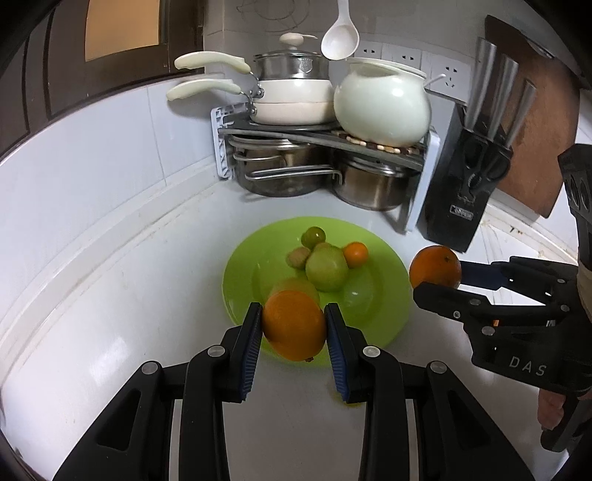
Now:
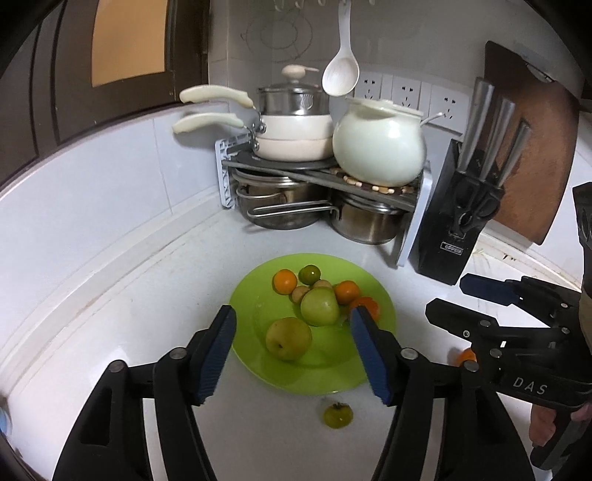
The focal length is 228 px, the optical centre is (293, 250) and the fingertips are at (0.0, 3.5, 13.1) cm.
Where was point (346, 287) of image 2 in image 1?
[354, 249]
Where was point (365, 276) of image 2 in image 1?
[373, 238]
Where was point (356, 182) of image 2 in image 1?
[360, 142]
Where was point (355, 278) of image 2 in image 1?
[363, 240]
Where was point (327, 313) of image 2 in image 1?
[336, 273]
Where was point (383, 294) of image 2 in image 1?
[393, 256]
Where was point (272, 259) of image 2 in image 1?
[272, 224]
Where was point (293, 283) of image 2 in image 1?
[295, 247]
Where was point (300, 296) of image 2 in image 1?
[304, 259]
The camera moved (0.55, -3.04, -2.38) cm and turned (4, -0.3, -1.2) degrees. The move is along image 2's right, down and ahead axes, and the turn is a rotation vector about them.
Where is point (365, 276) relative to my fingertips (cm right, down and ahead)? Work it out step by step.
Match in image 1: (373, 238)
Lens distortion: too large to triangulate
Depth ≈ 32.8 cm
Right of the camera ≈ 10.8 cm
Down from the camera ≈ 3.8 cm
From the fingertips = (right, down, depth) − fingertips = (10.8, 3.8, 32.8) − (0.0, 3.5, 13.1) = (10.8, 0.3, 19.7) cm
Is that point where the fingertips would close? no
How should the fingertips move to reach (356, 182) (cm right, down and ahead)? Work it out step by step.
Match in image 1: (360, 142)
Lens distortion: too large to triangulate
Depth ≈ 32.5 cm
Right of the camera ≈ 9.6 cm
Down from the camera ≈ -10.3 cm
From the fingertips = (right, down, depth) − fingertips = (9.6, -10.3, 32.5) − (0.0, 3.5, 13.1) = (9.6, -13.8, 19.4) cm
Is that point where the fingertips would close? no
